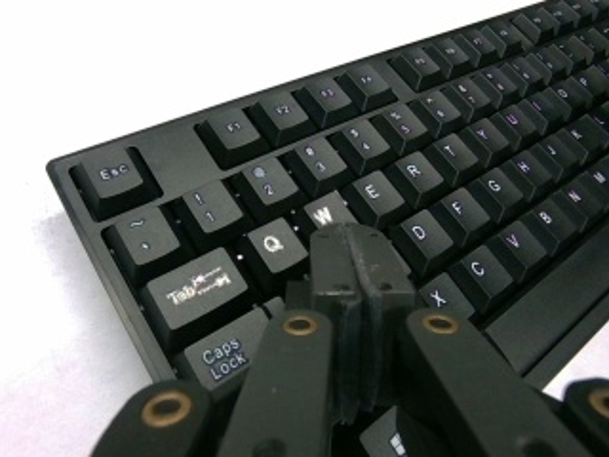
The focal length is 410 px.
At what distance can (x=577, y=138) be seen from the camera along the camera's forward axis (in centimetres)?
16.6

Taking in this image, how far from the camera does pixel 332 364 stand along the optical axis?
0.211ft

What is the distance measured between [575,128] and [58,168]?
19.0 centimetres

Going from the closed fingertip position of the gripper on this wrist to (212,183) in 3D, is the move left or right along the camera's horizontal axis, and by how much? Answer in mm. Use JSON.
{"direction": "left", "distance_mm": 38}

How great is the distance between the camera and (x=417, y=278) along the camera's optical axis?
0.123 meters

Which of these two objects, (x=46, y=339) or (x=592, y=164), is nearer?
(x=46, y=339)

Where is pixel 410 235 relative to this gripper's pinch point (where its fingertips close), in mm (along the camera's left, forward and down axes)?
(-21, 11, -5)

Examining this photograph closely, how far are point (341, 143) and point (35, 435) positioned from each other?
0.117 meters

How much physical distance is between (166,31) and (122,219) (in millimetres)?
109

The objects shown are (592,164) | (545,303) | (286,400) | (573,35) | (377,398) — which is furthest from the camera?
(573,35)

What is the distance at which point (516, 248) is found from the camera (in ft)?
0.432

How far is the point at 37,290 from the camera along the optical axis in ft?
0.381

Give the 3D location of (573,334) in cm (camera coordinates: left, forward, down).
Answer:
(-8.4, 12.7, 3.3)

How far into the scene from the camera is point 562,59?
0.192 metres

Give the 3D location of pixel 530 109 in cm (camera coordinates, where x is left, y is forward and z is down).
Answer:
(-9.3, 16.8, -4.9)

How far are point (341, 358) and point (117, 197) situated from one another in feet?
0.247

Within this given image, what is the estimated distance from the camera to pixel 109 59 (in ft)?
0.538

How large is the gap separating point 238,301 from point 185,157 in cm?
4.8

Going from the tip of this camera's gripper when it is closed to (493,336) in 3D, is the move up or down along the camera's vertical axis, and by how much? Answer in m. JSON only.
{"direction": "down", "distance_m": 0.023}

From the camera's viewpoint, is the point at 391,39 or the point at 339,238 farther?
the point at 391,39

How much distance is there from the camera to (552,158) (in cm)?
15.6

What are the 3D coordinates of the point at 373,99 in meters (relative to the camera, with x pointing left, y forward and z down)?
(-0.025, 0.150, -0.047)

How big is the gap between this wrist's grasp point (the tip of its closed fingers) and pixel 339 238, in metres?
0.020

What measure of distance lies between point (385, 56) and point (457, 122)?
4.1cm

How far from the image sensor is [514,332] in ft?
0.389

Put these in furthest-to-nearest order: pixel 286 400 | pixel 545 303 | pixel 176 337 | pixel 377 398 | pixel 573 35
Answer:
pixel 573 35, pixel 545 303, pixel 176 337, pixel 377 398, pixel 286 400
